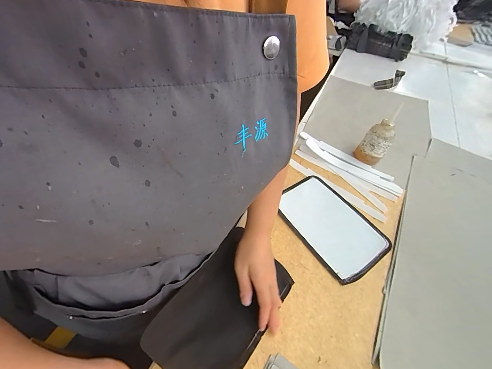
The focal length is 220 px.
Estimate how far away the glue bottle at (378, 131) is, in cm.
55.6
